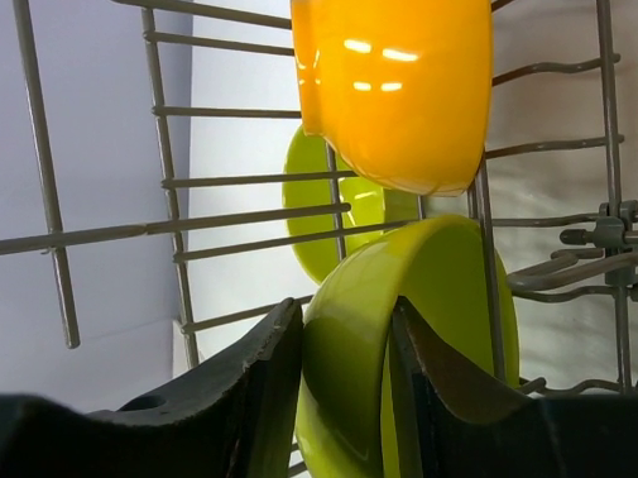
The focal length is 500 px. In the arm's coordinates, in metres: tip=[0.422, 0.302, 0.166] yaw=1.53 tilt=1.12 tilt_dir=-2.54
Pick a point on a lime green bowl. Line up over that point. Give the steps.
Lime green bowl: at (428, 262)
Where the gripper would land: (459, 287)
Offset right in the image ≈ -0.006 m
Offset up in the image ≈ 0.009 m
Image right, in the arm's axes = (cos(yaw), sin(yaw)) = (cos(1.53), sin(1.53)) = (0.041, 0.999)
Image up, in the arm's axes = (-sin(yaw), cos(yaw)) = (-0.999, 0.041)
Move = offset right × image right + offset up × image up = -0.006 × (0.041, 0.999) + 0.009 × (-0.999, 0.041) = (-0.009, -0.006) m
New position = tip + move = (0.422, 0.302) + (-0.009, -0.006) = (0.413, 0.296) m
Length of the move = √((-0.009)² + (-0.006)²) = 0.011 m
Lined up already (within 0.02 m)? 0.011 < 0.02, so yes
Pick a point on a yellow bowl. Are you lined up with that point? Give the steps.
Yellow bowl: at (392, 28)
Where the gripper would land: (459, 287)
Offset right in the image ≈ 0.003 m
Offset up in the image ≈ 0.083 m
Image right, in the arm's axes = (cos(yaw), sin(yaw)) = (cos(1.53), sin(1.53)) = (0.041, 0.999)
Image up, in the arm's axes = (-sin(yaw), cos(yaw)) = (-0.999, 0.041)
Move = offset right × image right + offset up × image up = 0.003 × (0.041, 0.999) + 0.083 × (-0.999, 0.041) = (-0.083, 0.006) m
New position = tip + move = (0.422, 0.302) + (-0.083, 0.006) = (0.339, 0.308) m
Length of the move = √((-0.083)² + 0.006²) = 0.083 m
Lined up (within 0.02 m)? 0.083 ≥ 0.02, so no
